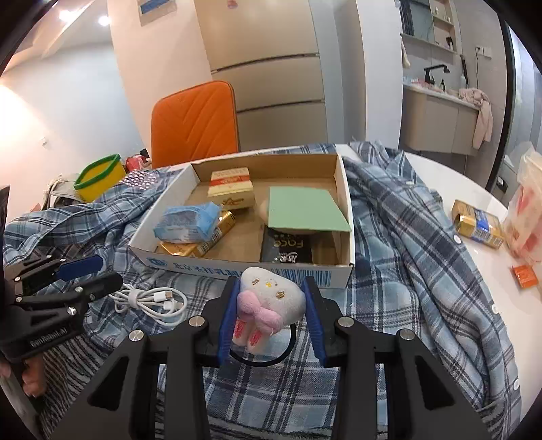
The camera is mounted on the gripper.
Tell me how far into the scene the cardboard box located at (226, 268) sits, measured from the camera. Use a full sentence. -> From where the picture was taken, the cardboard box located at (226, 268) is about 181 millimetres away.
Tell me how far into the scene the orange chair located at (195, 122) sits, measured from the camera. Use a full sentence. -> From where the picture was taken, the orange chair located at (195, 122) is about 472 millimetres away.
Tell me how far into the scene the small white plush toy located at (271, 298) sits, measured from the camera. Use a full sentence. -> From where the picture was taken, the small white plush toy located at (271, 298) is about 105 millimetres away.
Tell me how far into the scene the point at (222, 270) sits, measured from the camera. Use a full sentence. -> From where the picture was taken, the point at (222, 270) is about 185 millimetres away.
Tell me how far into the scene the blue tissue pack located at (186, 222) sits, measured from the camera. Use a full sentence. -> From where the picture was taken, the blue tissue pack located at (186, 222) is about 205 millimetres away.
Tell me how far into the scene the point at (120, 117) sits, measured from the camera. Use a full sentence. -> From where the picture was taken, the point at (120, 117) is about 2162 millimetres away.
